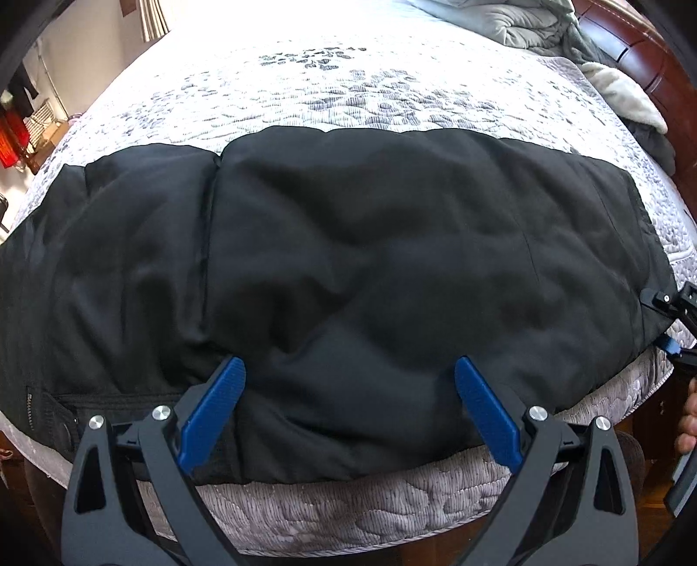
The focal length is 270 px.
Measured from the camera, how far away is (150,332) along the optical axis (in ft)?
0.35

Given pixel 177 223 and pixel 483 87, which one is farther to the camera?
pixel 483 87

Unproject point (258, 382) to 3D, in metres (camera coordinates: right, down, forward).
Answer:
(-0.044, 0.045, 0.114)

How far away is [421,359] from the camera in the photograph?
4.78 inches

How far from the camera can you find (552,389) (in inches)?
4.32

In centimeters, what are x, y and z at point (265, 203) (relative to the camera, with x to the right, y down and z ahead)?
(-4.5, -4.3, 12.9)

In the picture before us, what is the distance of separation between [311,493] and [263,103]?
353mm

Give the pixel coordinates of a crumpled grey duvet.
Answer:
[513,21]

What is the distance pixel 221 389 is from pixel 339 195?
10.9cm

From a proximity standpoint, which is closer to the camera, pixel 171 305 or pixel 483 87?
pixel 171 305

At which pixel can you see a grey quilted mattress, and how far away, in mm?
[348, 513], 108 mm

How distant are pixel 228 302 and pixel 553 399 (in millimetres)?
178

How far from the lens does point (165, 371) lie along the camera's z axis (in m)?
0.11

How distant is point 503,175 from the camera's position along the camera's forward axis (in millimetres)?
157

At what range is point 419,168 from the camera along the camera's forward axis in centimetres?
14.5

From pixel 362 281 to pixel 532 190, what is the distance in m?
0.15

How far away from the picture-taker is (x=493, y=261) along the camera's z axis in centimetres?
13.3

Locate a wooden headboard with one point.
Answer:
(653, 55)

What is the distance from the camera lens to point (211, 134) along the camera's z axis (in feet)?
0.71
